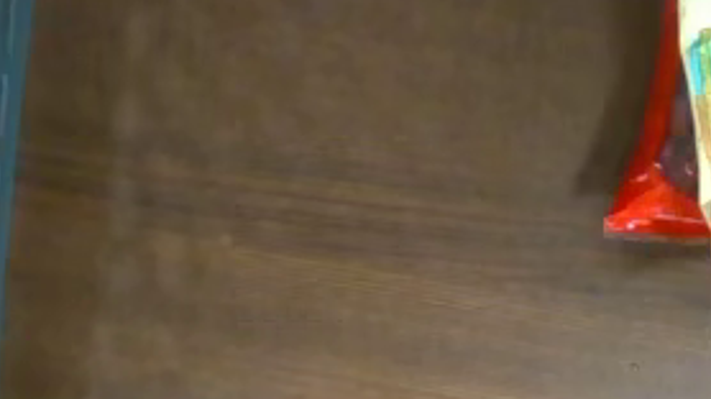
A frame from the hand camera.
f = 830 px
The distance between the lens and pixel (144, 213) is 39.7 cm.
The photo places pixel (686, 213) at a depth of 35.1 cm.
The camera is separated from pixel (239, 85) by 39.1 cm.
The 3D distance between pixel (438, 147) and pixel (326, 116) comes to 5.4 cm.
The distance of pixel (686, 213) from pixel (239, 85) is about 20.8 cm.
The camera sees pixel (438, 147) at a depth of 38.6 cm.
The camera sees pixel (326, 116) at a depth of 38.9 cm.
